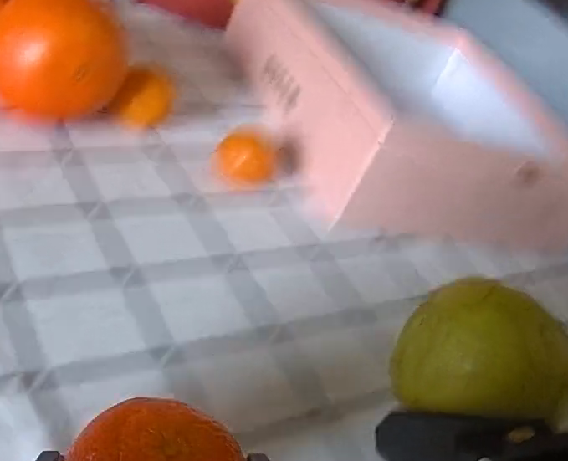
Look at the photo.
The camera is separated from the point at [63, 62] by 9.8 in.
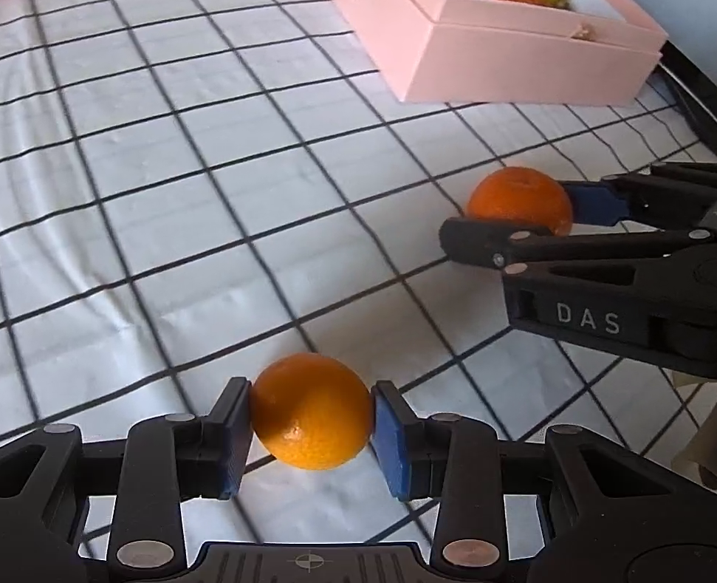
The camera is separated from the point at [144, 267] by 7.4 in.
